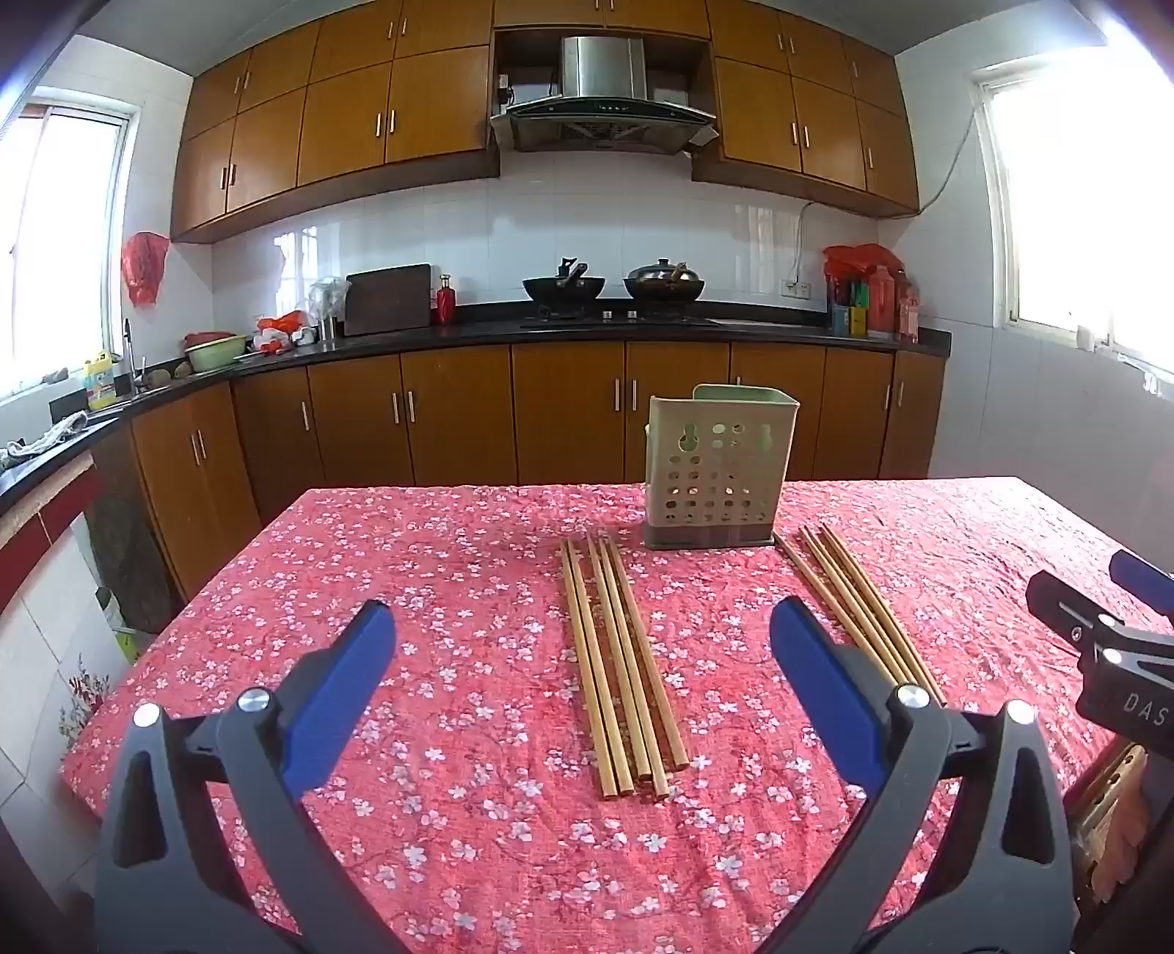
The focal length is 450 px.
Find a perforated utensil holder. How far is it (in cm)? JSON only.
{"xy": [716, 470], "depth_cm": 38.0}
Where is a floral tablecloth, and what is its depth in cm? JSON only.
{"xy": [441, 588], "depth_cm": 35.1}
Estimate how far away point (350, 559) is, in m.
0.384
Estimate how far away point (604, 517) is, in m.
0.467
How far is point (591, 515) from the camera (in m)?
0.475
